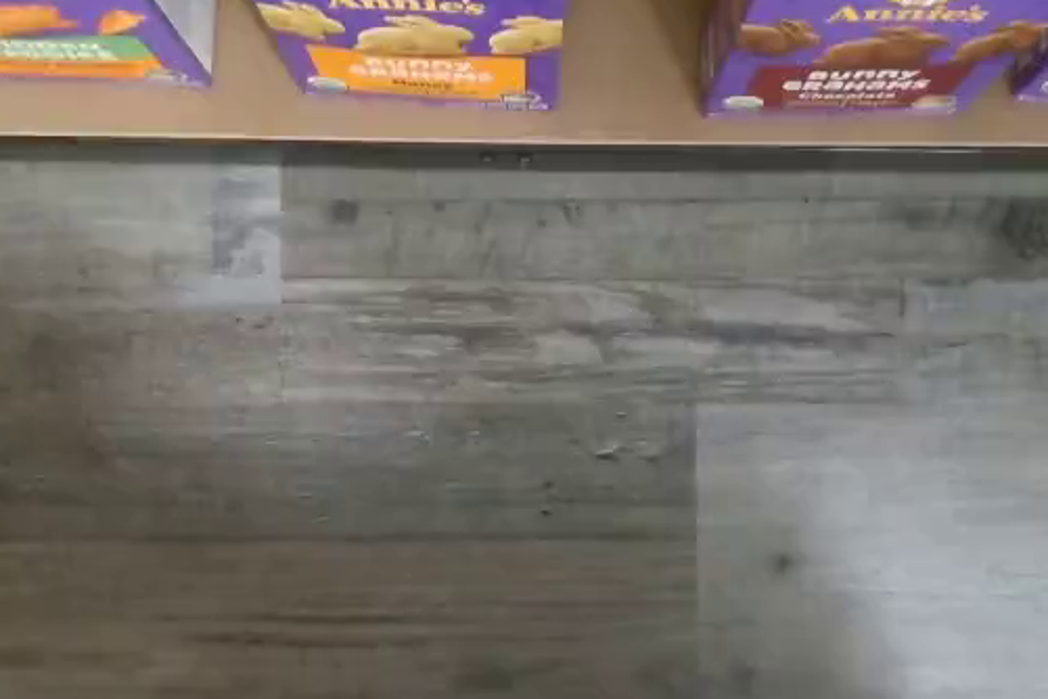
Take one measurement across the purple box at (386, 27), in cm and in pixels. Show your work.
Actual size ≈ 13.4 cm
Opposite edges: (270, 27), (561, 27)
Size in pixels = 561 - 270 = 291 px
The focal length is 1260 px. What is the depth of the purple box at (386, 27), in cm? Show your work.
Distance = focal length * actual size / size in pixels = 1260 * 13.4 / 291 = 58.0 cm
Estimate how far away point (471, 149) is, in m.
0.75
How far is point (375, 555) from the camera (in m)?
0.74
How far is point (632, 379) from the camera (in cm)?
75.1
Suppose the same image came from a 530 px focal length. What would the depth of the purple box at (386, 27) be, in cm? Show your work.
Distance = focal length * actual size / size in pixels = 530 * 13.4 / 291 = 24.4 cm
